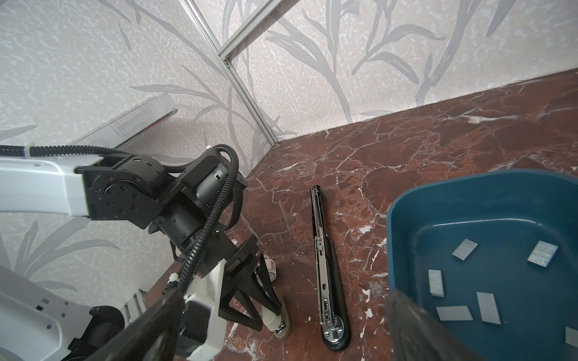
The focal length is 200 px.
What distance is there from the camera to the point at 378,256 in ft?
0.99

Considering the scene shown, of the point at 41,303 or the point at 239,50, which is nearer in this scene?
the point at 41,303

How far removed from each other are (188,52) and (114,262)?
70.0 centimetres

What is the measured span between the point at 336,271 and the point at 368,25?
0.55m

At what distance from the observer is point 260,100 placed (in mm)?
870

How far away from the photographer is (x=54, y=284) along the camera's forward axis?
1.728 ft

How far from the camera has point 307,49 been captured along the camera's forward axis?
0.62m

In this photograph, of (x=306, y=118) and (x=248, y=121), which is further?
(x=248, y=121)

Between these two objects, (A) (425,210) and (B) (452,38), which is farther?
(B) (452,38)

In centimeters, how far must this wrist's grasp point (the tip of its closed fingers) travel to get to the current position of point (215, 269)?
18.1

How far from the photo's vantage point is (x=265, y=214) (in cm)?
55.3

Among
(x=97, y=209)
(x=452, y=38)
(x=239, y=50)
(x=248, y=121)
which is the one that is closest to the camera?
(x=97, y=209)

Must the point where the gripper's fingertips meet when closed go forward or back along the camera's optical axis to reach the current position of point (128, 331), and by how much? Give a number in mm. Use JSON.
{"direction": "back", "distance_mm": 26}

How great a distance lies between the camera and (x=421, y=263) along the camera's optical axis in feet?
0.85

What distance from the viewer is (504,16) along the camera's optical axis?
0.38 meters

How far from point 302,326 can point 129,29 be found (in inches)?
34.48

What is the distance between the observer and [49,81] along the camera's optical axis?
0.52 meters

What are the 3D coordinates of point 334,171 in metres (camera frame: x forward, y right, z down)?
(0.518, 0.133, -0.023)

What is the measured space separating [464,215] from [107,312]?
1.853 ft

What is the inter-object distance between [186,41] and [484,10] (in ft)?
2.73

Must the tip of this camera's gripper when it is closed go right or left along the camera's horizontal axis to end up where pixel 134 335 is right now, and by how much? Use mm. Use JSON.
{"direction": "left", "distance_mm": 47}

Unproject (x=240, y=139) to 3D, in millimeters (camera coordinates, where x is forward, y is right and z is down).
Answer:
(884, -178, -173)

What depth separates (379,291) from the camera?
0.27 m

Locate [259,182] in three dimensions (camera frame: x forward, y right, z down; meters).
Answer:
(0.721, -0.079, 0.003)

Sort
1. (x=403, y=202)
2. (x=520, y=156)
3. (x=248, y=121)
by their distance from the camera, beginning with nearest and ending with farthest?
1. (x=403, y=202)
2. (x=520, y=156)
3. (x=248, y=121)

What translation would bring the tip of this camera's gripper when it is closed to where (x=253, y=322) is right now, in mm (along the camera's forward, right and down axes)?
(187, -38, 131)

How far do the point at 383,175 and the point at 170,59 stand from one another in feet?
2.51
